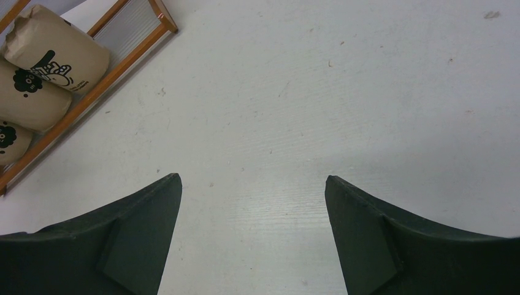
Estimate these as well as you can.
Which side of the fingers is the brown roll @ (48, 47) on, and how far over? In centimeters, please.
Best guess: 30.8cm left.

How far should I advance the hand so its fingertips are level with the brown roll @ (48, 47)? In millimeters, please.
Something like 282mm.

